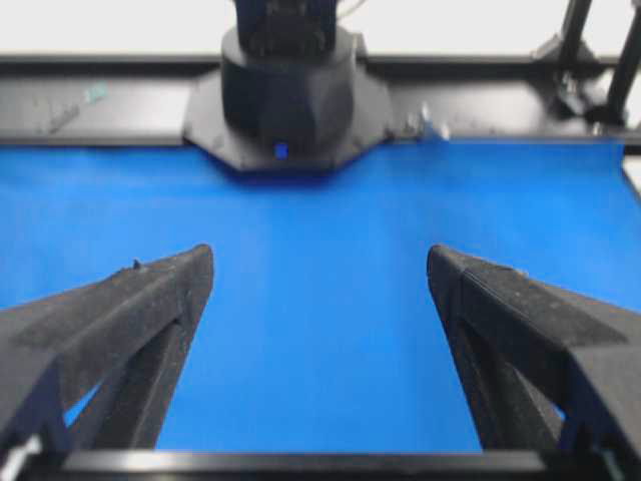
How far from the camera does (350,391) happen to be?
16.23 inches

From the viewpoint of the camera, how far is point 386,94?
648 millimetres

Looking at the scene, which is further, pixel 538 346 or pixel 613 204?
pixel 613 204

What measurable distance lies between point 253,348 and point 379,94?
0.321 metres

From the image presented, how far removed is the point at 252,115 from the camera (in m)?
0.566

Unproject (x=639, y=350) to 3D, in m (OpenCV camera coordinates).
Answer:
(0.047, 0.016, 0.090)

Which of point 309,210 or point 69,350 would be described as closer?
point 69,350

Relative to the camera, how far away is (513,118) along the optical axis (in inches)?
26.17

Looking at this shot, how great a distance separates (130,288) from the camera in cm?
12.5

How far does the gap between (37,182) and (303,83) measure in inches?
9.96

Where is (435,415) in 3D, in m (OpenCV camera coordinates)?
(0.079, 0.112, 0.400)

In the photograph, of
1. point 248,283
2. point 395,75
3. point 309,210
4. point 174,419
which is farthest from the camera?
point 395,75

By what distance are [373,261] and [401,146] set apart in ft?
0.466

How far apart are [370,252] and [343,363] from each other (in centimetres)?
11.2

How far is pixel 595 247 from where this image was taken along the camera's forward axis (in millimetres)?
518

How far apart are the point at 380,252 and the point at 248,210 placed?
4.66 inches

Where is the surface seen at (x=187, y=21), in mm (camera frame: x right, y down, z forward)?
(-164, -290, 858)

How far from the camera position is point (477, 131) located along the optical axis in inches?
24.99

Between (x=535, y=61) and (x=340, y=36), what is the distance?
0.277 metres

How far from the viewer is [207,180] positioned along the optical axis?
57.0cm

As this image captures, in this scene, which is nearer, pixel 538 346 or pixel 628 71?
pixel 538 346

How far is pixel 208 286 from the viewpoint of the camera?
165 millimetres

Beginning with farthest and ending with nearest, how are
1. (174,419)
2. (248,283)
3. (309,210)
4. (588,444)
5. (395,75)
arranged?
(395,75) > (309,210) > (248,283) > (174,419) > (588,444)
